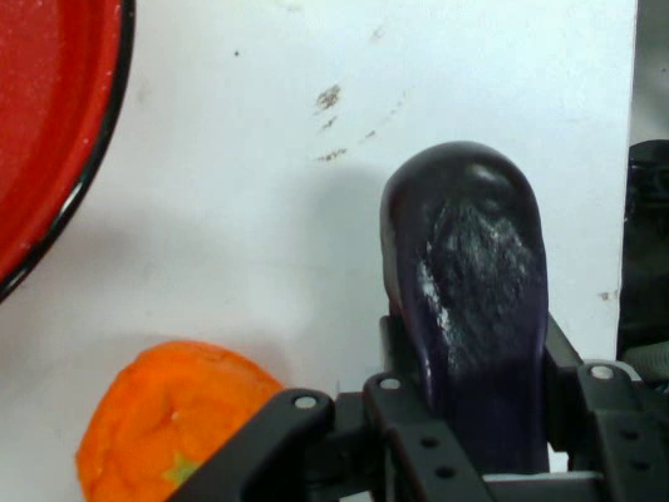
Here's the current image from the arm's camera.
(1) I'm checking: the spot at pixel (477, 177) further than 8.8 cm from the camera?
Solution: Yes.
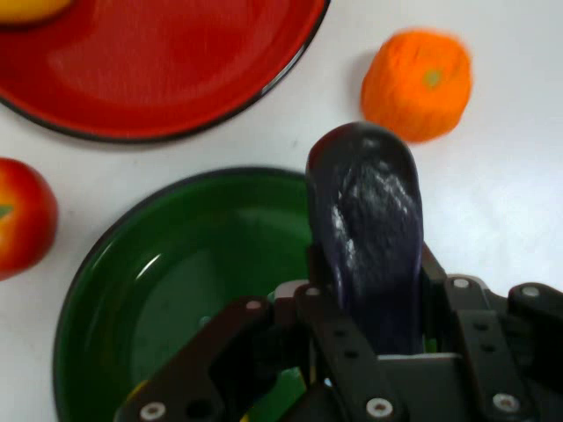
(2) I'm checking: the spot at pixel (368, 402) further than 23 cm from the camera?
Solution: No.
